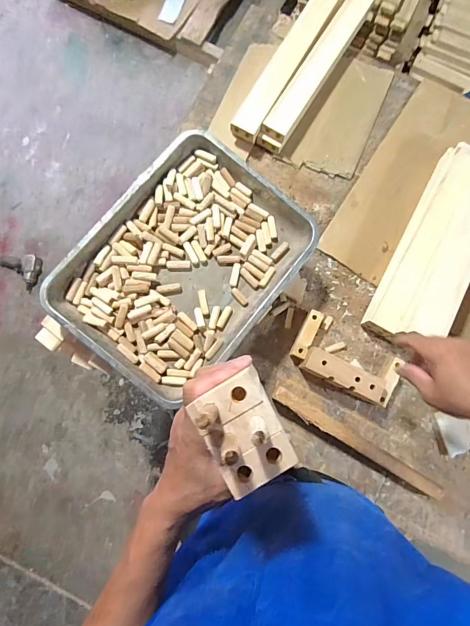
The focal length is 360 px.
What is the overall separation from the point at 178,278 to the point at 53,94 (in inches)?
57.42

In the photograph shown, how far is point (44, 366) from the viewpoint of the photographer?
4.484 feet

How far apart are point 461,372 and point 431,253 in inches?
12.68

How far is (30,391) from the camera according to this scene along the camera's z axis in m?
1.352

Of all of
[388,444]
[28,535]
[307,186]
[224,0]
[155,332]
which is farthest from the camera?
[224,0]

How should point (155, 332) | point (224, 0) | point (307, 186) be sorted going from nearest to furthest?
point (155, 332) → point (307, 186) → point (224, 0)

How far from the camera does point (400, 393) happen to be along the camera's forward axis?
0.682m

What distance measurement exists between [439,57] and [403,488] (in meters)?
1.472

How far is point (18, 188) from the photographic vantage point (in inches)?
57.87

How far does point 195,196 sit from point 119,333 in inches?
10.37

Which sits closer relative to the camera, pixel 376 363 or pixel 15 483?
pixel 376 363

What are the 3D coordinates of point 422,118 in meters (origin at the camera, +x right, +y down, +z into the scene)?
(0.406, -0.420, 0.771)

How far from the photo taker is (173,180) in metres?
0.603

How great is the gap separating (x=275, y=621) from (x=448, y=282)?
0.577 metres

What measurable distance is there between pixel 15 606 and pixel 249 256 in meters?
1.469

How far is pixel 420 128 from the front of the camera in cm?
76.6

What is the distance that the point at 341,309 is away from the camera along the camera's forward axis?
0.709 metres

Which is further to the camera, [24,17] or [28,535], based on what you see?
[24,17]

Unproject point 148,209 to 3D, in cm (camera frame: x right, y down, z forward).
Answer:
(-14.3, -17.3, 59.4)

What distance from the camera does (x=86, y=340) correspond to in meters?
0.539

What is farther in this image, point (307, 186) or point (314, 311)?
point (307, 186)

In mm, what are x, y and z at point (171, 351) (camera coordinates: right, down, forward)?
(-106, 64, 593)

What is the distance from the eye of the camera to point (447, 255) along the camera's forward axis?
64.2 centimetres
